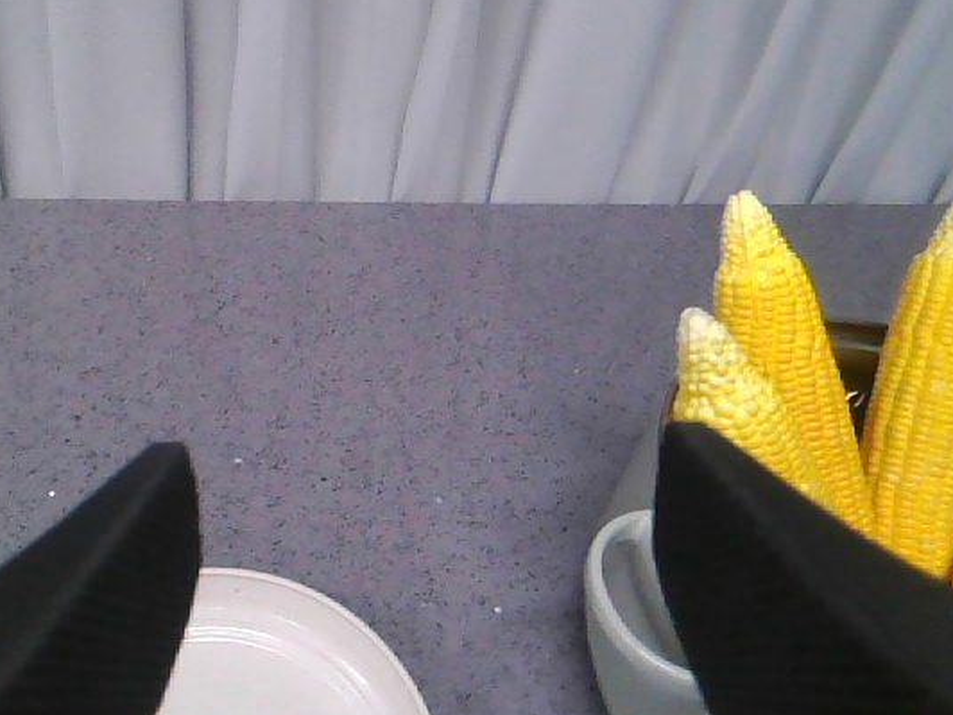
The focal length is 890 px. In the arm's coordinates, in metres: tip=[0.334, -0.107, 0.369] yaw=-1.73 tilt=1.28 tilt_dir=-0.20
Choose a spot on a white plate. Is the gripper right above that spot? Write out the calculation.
White plate: pixel (273, 658)
Where the gripper would land: below the image
Offset right in the image ~ -0.020 m
Offset up in the image ~ 0.129 m
Image right, in the arm's axes = (cos(yaw), sin(yaw)) = (cos(-1.73), sin(-1.73)) = (-0.159, -0.987)
Image up, in the arm's axes = (-sin(yaw), cos(yaw)) = (0.987, -0.159)
Move = offset right * image right + offset up * image up = -0.020 * (-0.159, -0.987) + 0.129 * (0.987, -0.159) = (0.131, -0.001) m
New position = tip + move = (0.334, -0.107) + (0.131, -0.001) = (0.465, -0.108) m
Length of the move = sqrt(0.131**2 + (-0.001)**2) = 0.131 m
Lined up (within 0.02 m)? 0.131 >= 0.02, so no
